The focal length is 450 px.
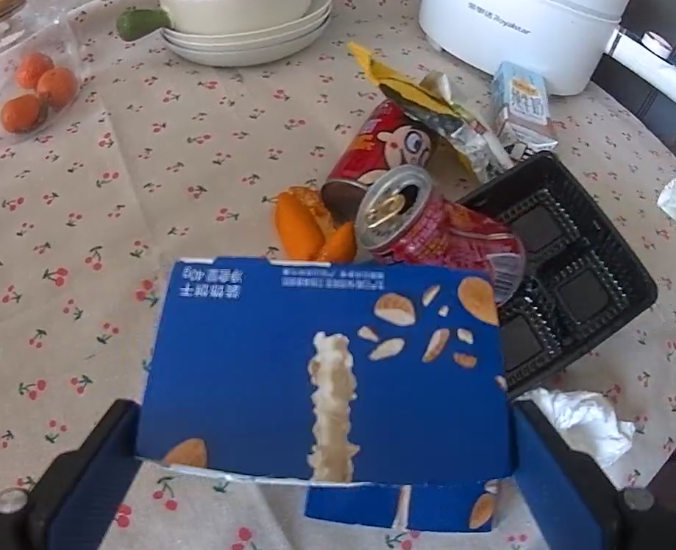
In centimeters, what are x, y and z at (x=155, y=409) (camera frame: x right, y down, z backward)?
(-4.3, 3.2, -9.8)

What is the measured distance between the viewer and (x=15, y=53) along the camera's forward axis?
0.300m

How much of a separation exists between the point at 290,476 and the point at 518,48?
428mm

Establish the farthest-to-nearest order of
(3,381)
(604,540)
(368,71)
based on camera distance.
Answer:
(368,71) > (3,381) > (604,540)

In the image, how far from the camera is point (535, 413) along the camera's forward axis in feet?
0.323

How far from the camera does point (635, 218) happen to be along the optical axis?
33.5cm

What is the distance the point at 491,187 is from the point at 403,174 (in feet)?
0.234

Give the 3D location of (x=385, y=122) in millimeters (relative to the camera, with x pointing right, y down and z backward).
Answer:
(30, -96, -273)

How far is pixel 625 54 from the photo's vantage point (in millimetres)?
366

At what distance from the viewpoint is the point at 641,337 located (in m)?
0.257

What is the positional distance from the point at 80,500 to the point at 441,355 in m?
0.089

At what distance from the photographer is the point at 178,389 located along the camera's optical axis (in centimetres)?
10.1

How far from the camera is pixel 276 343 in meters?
0.108

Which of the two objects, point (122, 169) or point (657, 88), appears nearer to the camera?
point (122, 169)

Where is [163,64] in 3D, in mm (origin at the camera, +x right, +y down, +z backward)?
(-162, -199, -370)

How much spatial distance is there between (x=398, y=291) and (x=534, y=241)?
18.9 cm

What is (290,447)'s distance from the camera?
9.6cm

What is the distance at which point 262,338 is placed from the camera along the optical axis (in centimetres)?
10.9

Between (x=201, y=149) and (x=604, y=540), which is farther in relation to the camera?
(x=201, y=149)

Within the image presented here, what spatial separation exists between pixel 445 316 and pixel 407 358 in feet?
0.052

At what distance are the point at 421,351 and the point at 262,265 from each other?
0.154 ft

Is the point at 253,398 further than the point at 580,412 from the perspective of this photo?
No

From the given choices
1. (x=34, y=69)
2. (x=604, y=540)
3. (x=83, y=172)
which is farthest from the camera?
(x=34, y=69)
